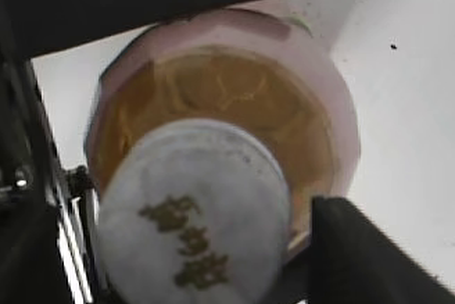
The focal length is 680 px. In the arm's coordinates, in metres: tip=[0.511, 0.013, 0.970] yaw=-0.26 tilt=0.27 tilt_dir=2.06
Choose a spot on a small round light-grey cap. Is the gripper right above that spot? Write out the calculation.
Small round light-grey cap: pixel (192, 218)
Going straight down, the gripper lands at: (256, 73)
Error right in the picture ≈ 0.006 m (measured in the arm's xy plane; from this camera angle, the point appears left of the landing spot)
Error up in the picture ≈ 0.019 m (measured in the arm's xy plane; from this camera angle, the point appears below the landing spot)
Picture right, in the arm's axes = (cos(yaw), sin(yaw)) = (cos(-0.26), sin(-0.26)) = (0.966, -0.257)
Picture up, in the arm's axes = (-sin(yaw), cos(yaw)) = (0.257, 0.966)
Move = error right × picture right + error up × picture up = 0.006 × (0.966, -0.257) + 0.019 × (0.257, 0.966) = (0.011, 0.017) m
New position = tip + move = (0.511, 0.013) + (0.011, 0.017) = (0.522, 0.030) m
Distance to move = √(0.011² + 0.017²) = 0.02025 m
Lined up (within 0.02 m)? 0.02025 ≥ 0.02, so no
